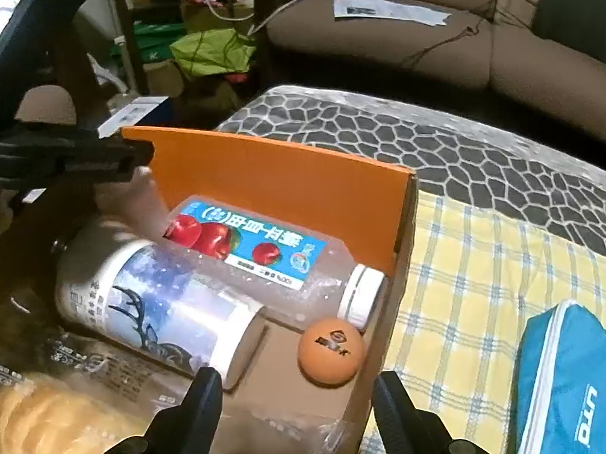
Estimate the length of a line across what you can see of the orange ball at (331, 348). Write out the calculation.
Actual size ≈ 4.1 cm
Opposite edges: (331, 317), (331, 388)
Size in pixels = 388 - 317 = 71 px
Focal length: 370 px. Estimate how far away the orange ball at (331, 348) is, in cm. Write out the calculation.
Distance = focal length * actual size / size in pixels = 370 * 4.1 / 71 = 21.4 cm
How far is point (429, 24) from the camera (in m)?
0.729
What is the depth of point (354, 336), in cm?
20.6
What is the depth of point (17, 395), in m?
0.167
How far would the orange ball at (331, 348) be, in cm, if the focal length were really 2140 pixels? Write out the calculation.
Distance = focal length * actual size / size in pixels = 2140 * 4.1 / 71 = 123.6 cm
